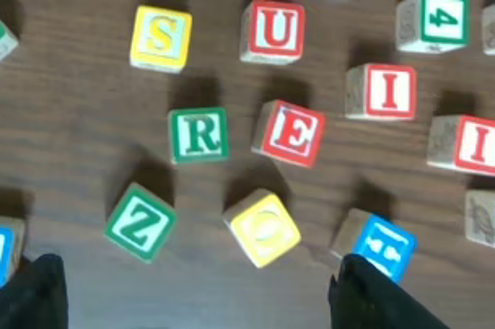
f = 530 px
[request] Is the yellow-faced cube at <162, 38> wider than what fits between fingers that open to 4.8 centimeters? Reply YES or NO.
[reply] NO
[request] Does the yellow-faced cube at <162, 38> need to be pushed right or left to be horizontally centred in the photo?
[reply] Right
